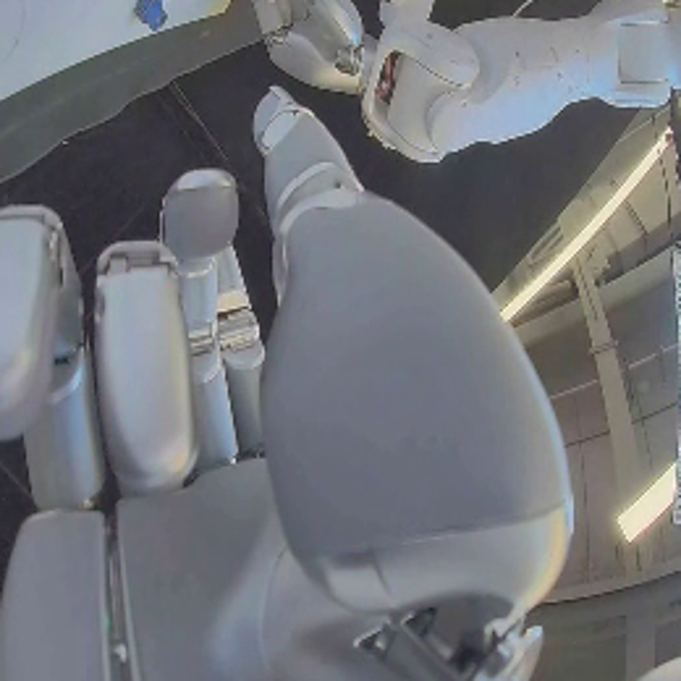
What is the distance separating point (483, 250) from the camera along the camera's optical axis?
121.2cm

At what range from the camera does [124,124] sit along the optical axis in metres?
0.585

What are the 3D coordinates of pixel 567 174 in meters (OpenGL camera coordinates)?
(0.897, 0.467, -1.157)

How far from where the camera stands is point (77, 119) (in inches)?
9.54

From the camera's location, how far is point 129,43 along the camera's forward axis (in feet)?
0.742

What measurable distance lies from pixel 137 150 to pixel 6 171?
50.0cm

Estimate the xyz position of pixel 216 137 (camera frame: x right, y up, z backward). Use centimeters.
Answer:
(-28.1, 36.4, -70.6)

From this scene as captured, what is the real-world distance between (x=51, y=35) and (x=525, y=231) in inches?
55.69

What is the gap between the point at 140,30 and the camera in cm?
21.5

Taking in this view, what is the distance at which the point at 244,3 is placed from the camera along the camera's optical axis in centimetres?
35.5

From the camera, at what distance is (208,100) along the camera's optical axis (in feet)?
2.220

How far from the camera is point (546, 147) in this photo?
1085 mm

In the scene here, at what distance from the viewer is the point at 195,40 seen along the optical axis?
329mm

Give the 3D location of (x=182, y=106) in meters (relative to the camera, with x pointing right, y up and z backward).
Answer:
(-0.344, 0.400, -0.637)
